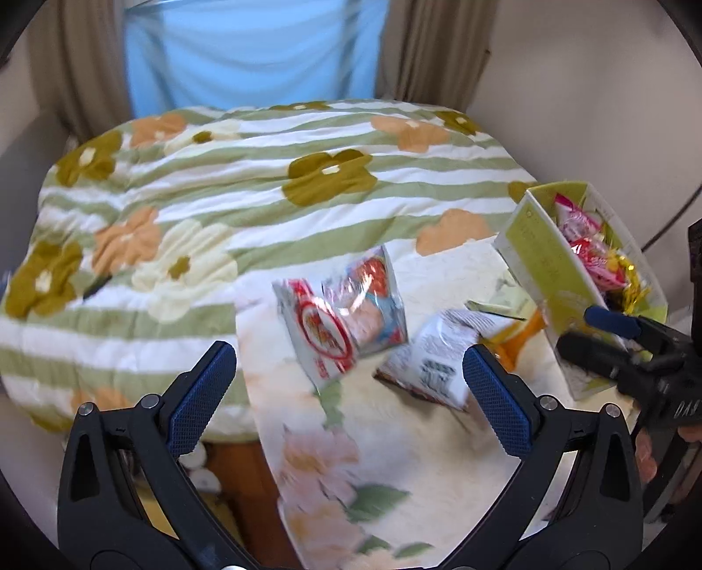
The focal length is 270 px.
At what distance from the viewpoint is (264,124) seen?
0.855 metres

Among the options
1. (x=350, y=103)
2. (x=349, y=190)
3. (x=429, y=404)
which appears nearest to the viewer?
(x=429, y=404)

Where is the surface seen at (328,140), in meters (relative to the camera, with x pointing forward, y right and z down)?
(0.830, -0.072, -0.432)

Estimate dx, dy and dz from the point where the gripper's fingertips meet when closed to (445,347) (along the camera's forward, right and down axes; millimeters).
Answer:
(98, 87, 35)

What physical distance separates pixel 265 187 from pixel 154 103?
0.899m

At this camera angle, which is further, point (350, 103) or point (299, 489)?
point (350, 103)

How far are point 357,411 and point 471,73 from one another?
5.356 ft

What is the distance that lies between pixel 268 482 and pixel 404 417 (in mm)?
349

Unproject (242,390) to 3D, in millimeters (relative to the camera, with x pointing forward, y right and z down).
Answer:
(454, -206, 229)

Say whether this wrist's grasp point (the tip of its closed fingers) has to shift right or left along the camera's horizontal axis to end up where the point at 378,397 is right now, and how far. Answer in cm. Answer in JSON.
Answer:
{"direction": "right", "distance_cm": 3.3}

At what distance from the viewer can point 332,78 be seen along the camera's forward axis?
108.7 centimetres

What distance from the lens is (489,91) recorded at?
3.619 feet

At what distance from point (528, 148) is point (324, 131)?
0.987 m

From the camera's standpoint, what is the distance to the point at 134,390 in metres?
0.403

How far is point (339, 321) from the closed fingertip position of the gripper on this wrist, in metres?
0.130

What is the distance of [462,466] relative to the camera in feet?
0.766

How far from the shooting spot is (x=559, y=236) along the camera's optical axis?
0.919ft

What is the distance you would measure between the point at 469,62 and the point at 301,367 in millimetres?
1597

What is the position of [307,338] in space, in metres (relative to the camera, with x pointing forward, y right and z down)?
(0.265, -0.043, 0.068)

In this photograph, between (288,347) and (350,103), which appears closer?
(288,347)

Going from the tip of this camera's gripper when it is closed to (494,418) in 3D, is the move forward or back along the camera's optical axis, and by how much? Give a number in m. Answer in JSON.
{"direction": "back", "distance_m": 0.053}

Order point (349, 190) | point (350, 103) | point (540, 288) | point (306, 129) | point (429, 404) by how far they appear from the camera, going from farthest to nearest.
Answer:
point (350, 103) → point (306, 129) → point (349, 190) → point (540, 288) → point (429, 404)

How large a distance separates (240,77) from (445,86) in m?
1.063

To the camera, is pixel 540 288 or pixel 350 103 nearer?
pixel 540 288

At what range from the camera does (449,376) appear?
0.212 m

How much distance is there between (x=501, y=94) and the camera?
40.88 inches

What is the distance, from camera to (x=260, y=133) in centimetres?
82.9
